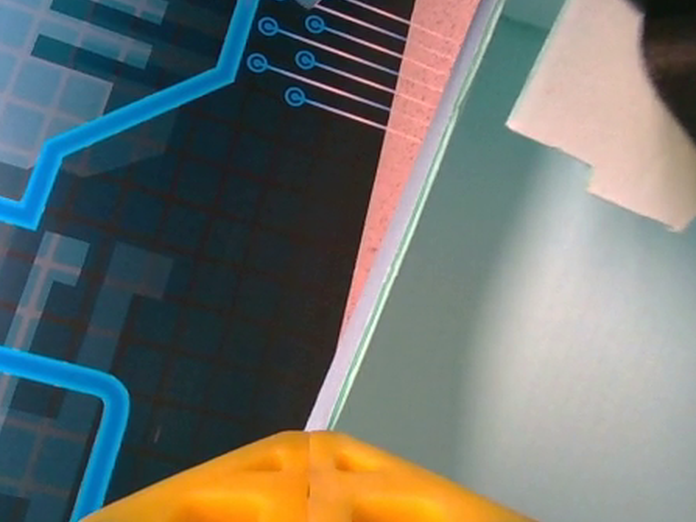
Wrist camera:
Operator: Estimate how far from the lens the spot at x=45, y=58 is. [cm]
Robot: 45.3 centimeters
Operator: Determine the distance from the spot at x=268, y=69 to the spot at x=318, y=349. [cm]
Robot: 24.0 centimeters
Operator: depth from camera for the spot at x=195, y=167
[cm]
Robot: 47.7 centimeters
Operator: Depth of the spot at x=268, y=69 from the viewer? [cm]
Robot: 51.1 centimeters
